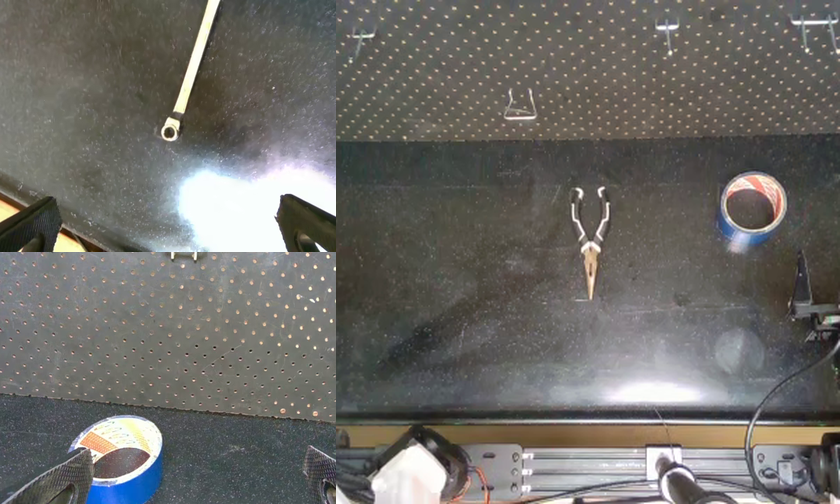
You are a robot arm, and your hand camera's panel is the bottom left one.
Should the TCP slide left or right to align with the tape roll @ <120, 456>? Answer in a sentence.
The lateral correction needed for the tape roll @ <120, 456> is to the left.
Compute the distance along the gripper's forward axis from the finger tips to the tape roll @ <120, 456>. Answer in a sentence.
Only counting the approach direction, the tape roll @ <120, 456> is forward of the fingertip plane by 0.127 meters.
